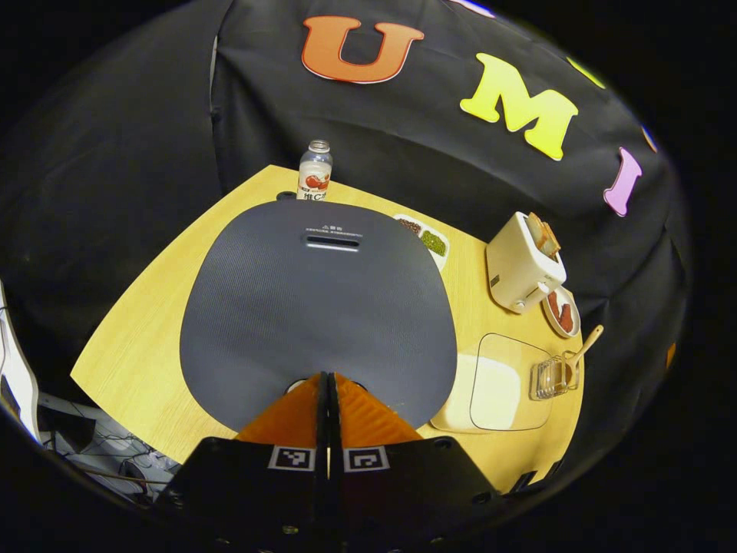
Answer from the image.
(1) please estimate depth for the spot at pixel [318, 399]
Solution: Roughly 10.4cm from the viewpoint.
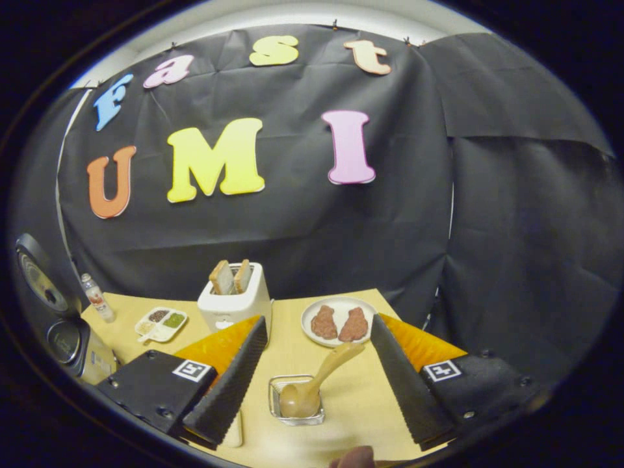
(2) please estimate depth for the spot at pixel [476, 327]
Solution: Roughly 55.6cm from the viewpoint.
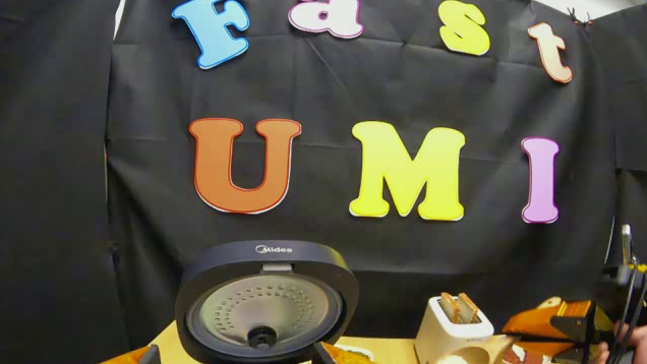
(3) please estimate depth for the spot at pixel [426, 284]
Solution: Roughly 87.3cm from the viewpoint.
